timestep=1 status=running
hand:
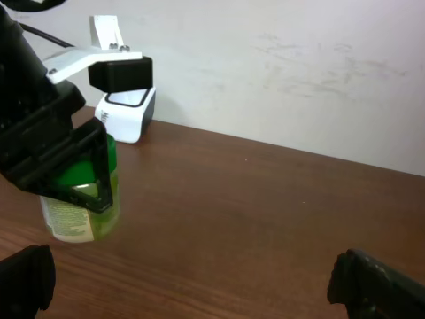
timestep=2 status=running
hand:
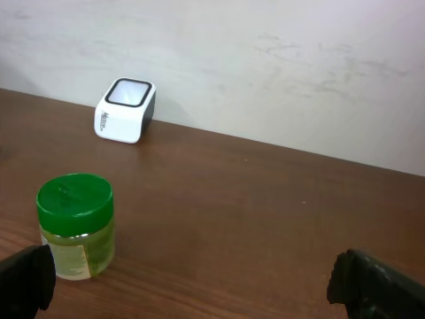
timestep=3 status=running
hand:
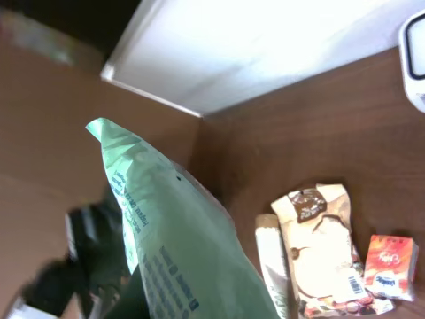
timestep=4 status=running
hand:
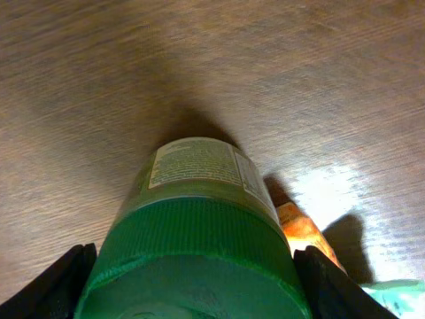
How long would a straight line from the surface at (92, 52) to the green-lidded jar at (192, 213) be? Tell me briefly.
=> Just about 3.7 in.
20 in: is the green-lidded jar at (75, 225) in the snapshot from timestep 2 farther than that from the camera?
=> nope
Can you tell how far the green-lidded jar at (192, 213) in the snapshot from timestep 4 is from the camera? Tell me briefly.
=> It's roughly 3.1 in from the lens.
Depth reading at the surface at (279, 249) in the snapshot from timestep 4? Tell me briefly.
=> 3.2 in from the camera.
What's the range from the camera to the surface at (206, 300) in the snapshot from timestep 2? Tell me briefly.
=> It's about 11.0 in away.
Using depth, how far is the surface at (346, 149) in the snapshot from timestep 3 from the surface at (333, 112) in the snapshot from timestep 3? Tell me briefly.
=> It's about 3.6 in.
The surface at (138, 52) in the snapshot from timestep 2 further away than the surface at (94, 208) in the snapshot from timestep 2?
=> yep
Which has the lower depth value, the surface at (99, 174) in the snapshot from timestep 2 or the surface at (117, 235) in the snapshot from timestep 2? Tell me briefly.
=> That's the surface at (117, 235) in the snapshot from timestep 2.
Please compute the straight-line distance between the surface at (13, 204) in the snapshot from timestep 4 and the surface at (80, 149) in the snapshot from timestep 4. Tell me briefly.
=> Roughly 2.1 in in a straight line.
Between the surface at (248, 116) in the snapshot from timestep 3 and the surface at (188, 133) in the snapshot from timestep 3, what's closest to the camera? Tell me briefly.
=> That's the surface at (248, 116) in the snapshot from timestep 3.
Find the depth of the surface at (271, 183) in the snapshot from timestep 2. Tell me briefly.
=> The surface at (271, 183) in the snapshot from timestep 2 sits about 19.4 in away.
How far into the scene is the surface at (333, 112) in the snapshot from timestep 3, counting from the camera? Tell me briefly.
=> It's about 23.3 in away.
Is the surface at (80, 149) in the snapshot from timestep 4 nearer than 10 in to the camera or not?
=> yep
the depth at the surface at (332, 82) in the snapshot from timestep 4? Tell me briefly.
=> Looks like 5.6 in.
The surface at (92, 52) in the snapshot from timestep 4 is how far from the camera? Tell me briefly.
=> Close to 5.0 in.
